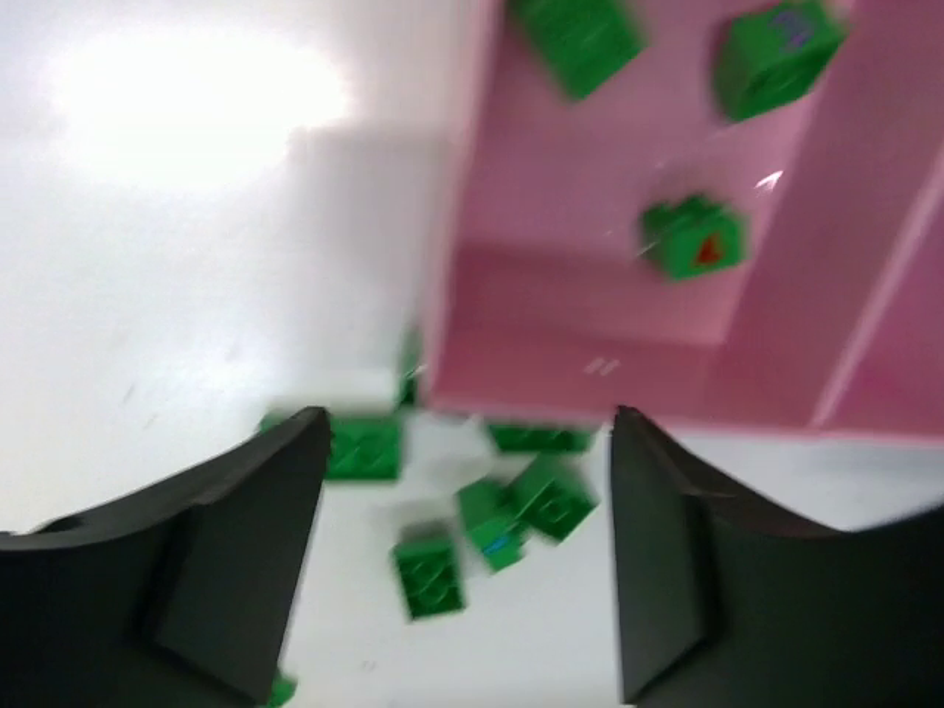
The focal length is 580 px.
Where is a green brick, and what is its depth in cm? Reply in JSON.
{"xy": [552, 500], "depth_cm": 28.0}
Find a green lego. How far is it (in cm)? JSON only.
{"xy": [775, 52], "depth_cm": 18.6}
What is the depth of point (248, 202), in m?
0.22
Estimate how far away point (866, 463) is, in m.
0.32
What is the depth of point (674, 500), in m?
0.08
